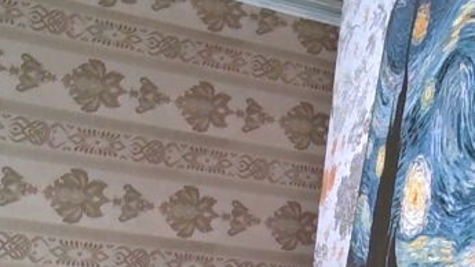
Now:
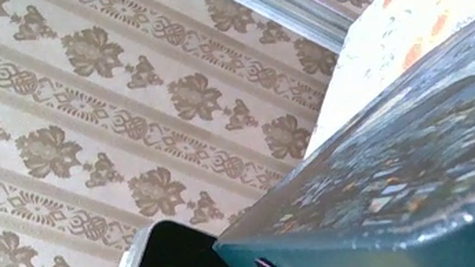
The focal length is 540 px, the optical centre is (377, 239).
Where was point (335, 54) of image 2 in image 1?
[336, 27]
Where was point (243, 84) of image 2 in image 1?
[249, 82]
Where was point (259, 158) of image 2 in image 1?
[283, 154]
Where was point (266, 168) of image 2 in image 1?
[292, 163]
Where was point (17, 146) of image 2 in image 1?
[46, 197]
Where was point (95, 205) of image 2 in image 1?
[133, 238]
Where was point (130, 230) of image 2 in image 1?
[172, 255]
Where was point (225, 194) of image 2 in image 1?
[257, 199]
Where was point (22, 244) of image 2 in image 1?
out of view
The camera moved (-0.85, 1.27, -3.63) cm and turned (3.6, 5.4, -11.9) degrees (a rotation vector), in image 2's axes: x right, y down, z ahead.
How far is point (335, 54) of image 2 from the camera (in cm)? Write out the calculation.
Same point in image 1: (336, 27)
Lens distortion: small
Corrected for the turn = (336, 27) rotated by (-3.6, -5.4, 11.9) degrees = (327, 55)
Shift in x = 327 - 335 = -8 px, too small to triangulate
Depth by eye ~ 82.7 cm
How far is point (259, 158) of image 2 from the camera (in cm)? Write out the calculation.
Same point in image 1: (283, 154)
Lens distortion: small
Corrected for the turn = (283, 154) rotated by (-3.6, -5.4, 11.9) degrees = (247, 164)
Shift in x = 247 - 259 = -12 px
Pixels from centre = 247 - 377 = -130 px
Depth = (focal length * move right - pixels from centre * move ahead) / shift = (540 * (-0.85) - (-130) * (-3.63)) / (-12) = (-459 - 471.9) / (-12) = -930.9 / (-12) = 77.6 cm
